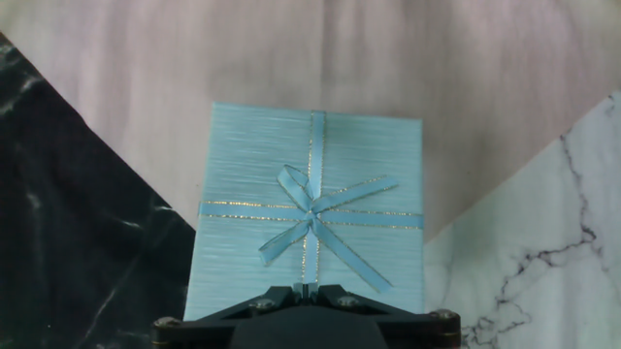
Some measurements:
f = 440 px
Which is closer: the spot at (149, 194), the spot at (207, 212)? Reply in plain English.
The spot at (207, 212), it seems.
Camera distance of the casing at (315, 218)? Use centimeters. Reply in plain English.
Around 29.6 centimetres.
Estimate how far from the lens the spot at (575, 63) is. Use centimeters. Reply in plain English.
Approximately 40.6 centimetres.
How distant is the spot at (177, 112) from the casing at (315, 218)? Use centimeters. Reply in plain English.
Looks like 16.4 centimetres.
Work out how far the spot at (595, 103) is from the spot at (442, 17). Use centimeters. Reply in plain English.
Straight line: 16.2 centimetres.
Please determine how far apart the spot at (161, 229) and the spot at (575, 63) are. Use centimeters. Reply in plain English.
roughly 39.9 centimetres
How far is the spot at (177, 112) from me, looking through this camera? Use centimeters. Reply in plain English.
Maybe 37.4 centimetres.
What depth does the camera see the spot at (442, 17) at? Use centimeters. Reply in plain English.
It's roughly 39.7 centimetres from the lens.
